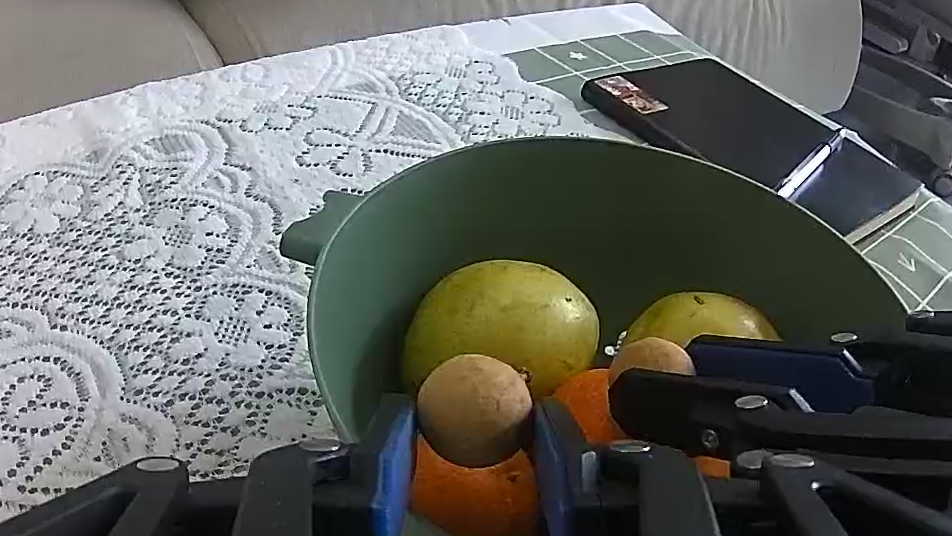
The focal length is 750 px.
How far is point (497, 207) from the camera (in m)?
0.278
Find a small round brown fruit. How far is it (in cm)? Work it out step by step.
Location: (475, 403)
Edges: (458, 464), (486, 356)
Apparent span = √((486 - 458)² + (464 - 356)²) = 112 px
Real span ≈ 2.3 cm
Distance = focal length × real span / apparent span = 750 × 2.3 / 112 = 15.4 cm
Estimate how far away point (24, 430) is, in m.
0.239
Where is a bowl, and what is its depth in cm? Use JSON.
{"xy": [636, 223], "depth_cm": 29.5}
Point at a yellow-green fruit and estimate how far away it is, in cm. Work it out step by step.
Location: (519, 313)
Edges: (411, 324), (598, 332)
Apparent span = √((598 - 411)² + (332 - 324)²) = 187 px
Real span ≈ 6.3 cm
Distance = focal length × real span / apparent span = 750 × 6.3 / 187 = 25.3 cm
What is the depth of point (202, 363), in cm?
28.0
